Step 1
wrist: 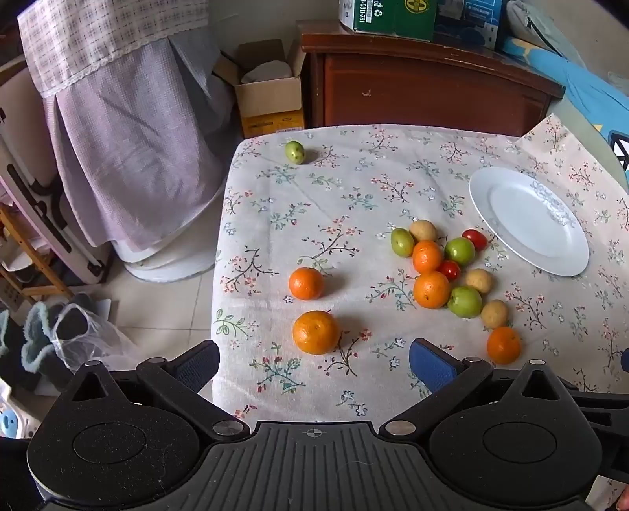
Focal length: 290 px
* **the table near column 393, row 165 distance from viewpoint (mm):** 376
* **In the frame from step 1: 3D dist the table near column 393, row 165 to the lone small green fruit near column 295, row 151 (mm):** 135
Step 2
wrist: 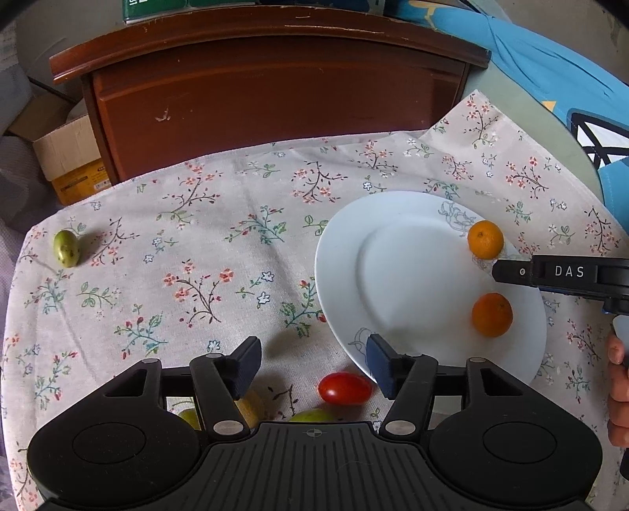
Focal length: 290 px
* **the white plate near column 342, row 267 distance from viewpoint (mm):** 207
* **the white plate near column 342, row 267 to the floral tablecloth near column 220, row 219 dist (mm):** 112
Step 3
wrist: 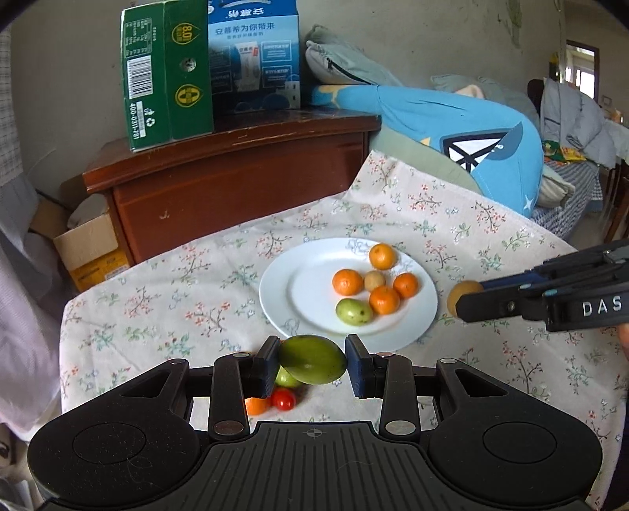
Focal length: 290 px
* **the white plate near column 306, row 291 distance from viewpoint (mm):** 341
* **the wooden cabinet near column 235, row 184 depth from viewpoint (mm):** 409
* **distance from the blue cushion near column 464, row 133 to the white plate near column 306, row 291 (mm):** 324
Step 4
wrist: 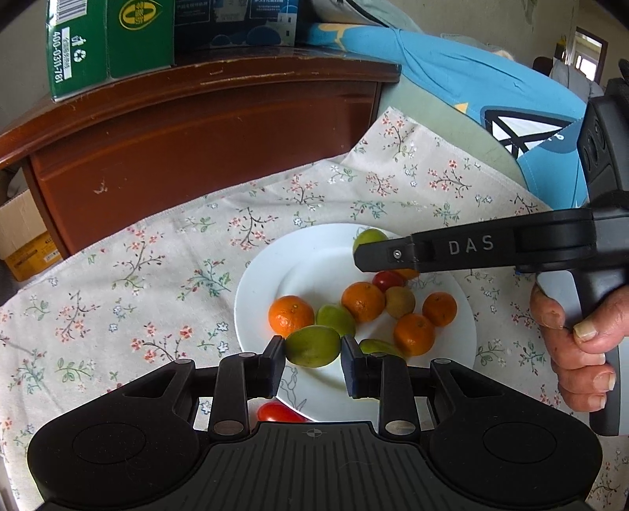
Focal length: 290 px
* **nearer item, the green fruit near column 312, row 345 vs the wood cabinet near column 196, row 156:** green fruit
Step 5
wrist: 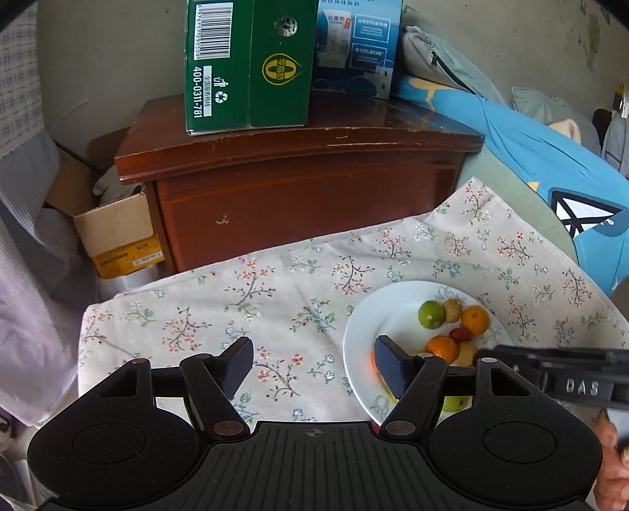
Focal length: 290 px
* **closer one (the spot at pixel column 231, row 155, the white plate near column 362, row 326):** spot at pixel column 231, row 155
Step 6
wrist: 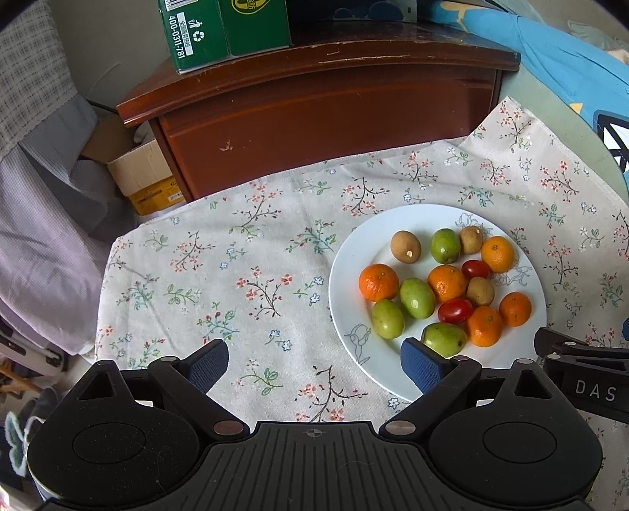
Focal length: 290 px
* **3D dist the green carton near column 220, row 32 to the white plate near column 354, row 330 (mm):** 285
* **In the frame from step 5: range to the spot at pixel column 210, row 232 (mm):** 307
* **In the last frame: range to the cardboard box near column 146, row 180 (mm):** 407
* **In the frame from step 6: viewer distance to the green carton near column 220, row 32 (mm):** 187
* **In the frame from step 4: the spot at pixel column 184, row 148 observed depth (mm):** 255
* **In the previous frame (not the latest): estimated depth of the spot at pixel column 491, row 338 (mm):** 289
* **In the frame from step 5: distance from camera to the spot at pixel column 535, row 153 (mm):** 302
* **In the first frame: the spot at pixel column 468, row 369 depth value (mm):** 86
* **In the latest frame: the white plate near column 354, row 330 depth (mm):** 221
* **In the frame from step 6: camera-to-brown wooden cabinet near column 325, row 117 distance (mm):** 298
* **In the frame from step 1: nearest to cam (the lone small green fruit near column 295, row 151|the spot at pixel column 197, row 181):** lone small green fruit near column 295, row 151
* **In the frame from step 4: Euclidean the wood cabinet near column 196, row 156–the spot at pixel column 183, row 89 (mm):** 81
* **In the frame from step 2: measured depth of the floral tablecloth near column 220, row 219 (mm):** 237
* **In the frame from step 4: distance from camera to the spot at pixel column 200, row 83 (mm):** 206
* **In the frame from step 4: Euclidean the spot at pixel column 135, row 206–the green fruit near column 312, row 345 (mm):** 242
